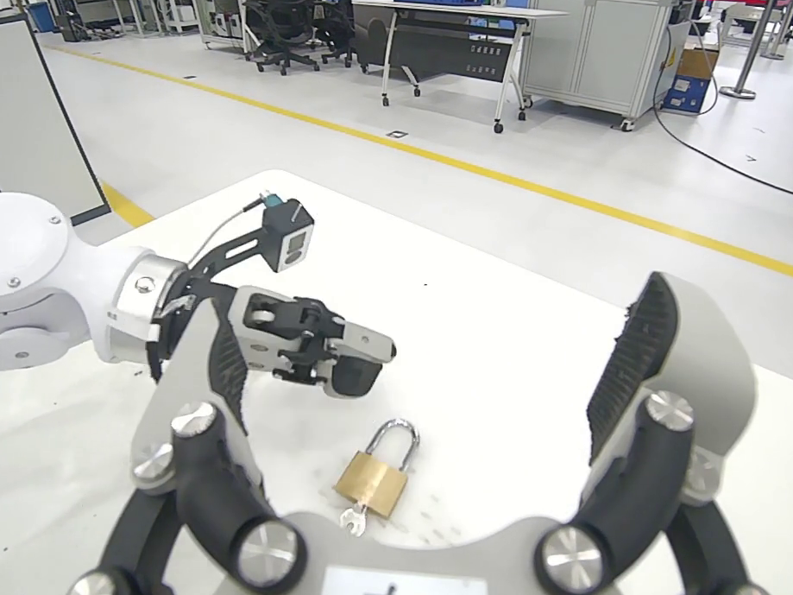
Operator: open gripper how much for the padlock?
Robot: Something like 3.9 centimeters.
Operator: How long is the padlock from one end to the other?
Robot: I make the padlock about 7.7 centimeters.
